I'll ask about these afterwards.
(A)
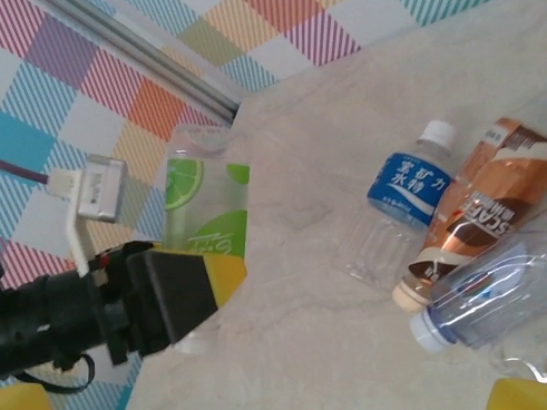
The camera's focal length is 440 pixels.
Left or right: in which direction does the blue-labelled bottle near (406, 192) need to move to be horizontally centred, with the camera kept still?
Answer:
left
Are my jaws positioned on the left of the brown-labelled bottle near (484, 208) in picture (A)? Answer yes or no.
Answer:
Yes.
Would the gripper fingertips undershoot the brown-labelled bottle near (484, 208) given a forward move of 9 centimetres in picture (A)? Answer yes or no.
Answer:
Yes.
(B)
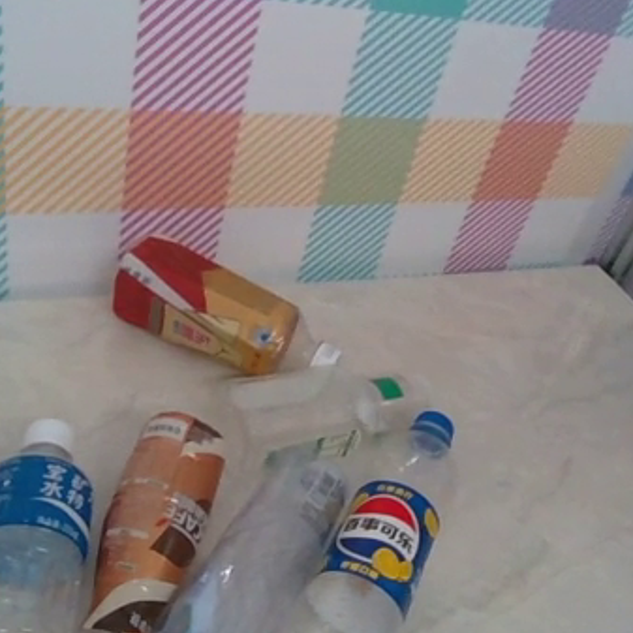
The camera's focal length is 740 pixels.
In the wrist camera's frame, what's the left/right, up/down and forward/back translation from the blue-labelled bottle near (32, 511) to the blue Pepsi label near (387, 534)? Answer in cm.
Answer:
right by 19.1; down by 2.4; forward by 4.3
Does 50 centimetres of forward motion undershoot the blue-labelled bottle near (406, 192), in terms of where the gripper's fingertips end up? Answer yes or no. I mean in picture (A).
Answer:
No.
